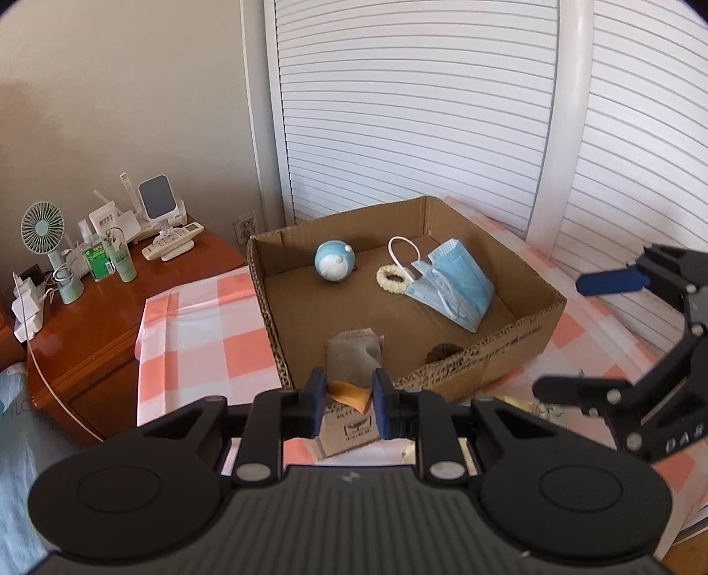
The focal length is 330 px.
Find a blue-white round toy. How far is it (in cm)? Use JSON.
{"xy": [335, 258], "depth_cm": 35.7}
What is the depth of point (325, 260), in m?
0.36
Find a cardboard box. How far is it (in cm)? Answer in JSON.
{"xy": [305, 310], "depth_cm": 35.2}
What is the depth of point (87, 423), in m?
0.40
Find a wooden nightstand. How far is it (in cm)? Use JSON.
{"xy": [84, 346], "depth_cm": 39.7}
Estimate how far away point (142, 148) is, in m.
0.63
